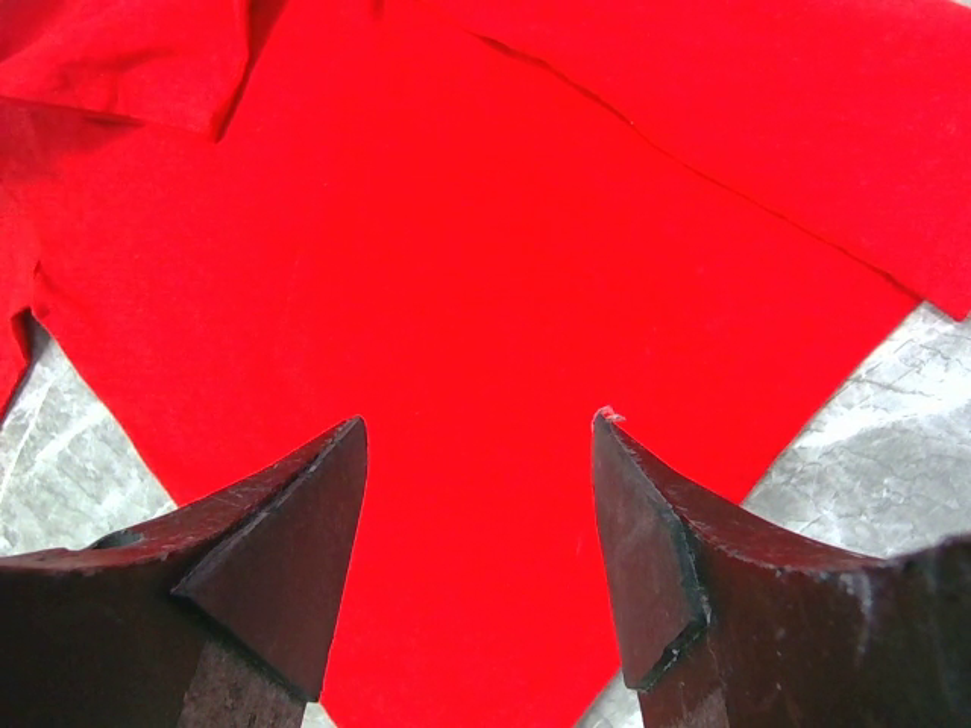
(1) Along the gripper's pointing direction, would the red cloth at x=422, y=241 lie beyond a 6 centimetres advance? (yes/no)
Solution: yes
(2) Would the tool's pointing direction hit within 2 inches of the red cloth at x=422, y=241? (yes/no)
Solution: no
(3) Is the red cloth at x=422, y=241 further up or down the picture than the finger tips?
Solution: up
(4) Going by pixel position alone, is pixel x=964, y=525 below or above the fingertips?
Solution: below
